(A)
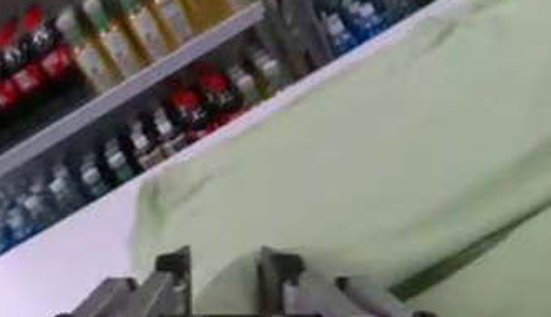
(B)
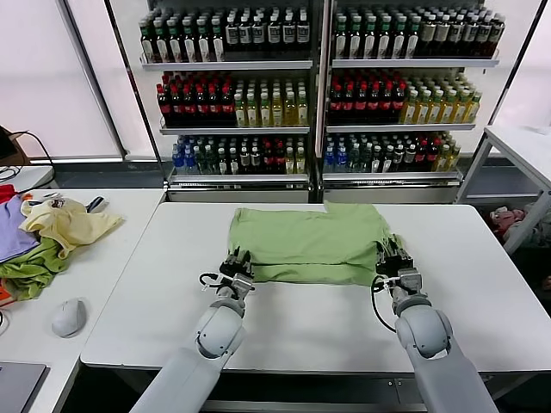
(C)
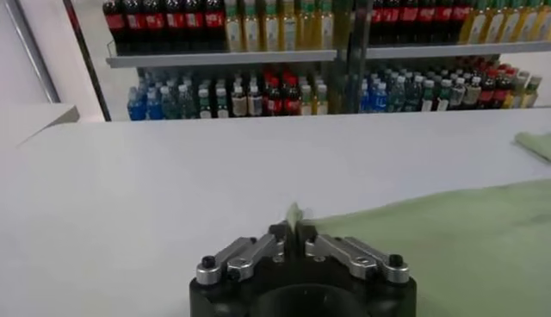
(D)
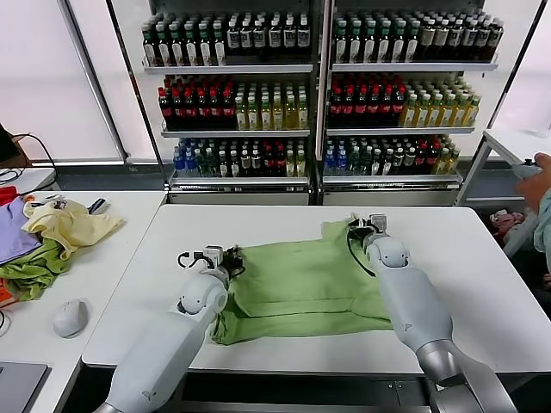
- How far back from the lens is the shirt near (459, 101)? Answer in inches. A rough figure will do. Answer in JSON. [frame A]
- {"value_in": 14}
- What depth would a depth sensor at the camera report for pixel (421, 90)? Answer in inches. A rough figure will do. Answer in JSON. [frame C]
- {"value_in": 35}
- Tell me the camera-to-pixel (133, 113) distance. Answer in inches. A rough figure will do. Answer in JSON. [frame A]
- {"value_in": 58}
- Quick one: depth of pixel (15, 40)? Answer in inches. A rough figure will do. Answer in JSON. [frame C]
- {"value_in": 63}
